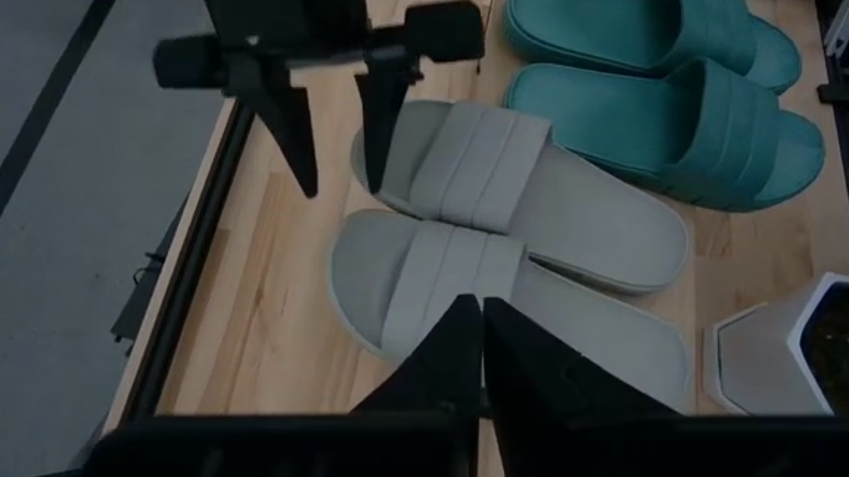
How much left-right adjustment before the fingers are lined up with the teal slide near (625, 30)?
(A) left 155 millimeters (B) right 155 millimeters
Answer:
B
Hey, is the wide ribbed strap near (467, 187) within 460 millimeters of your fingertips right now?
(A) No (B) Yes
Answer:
B
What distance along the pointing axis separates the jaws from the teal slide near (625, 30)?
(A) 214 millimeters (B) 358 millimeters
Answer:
B
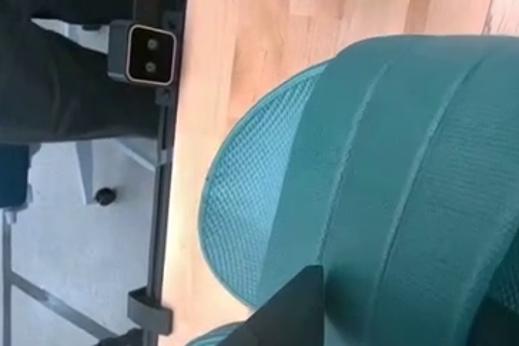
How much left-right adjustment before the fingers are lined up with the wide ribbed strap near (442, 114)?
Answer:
Right 13 millimeters
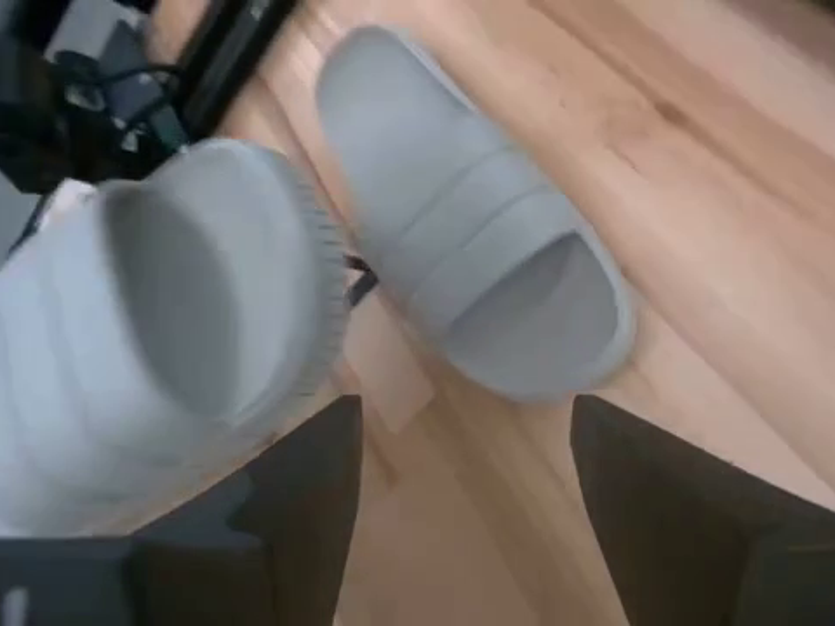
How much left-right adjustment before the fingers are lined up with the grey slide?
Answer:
Right 19 millimeters
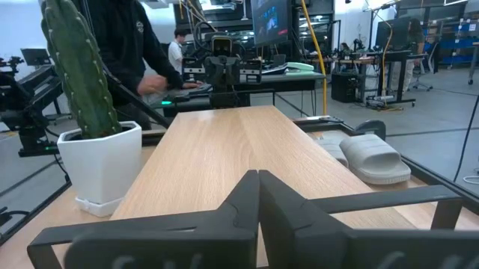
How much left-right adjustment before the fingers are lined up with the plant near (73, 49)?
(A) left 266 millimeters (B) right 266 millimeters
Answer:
A
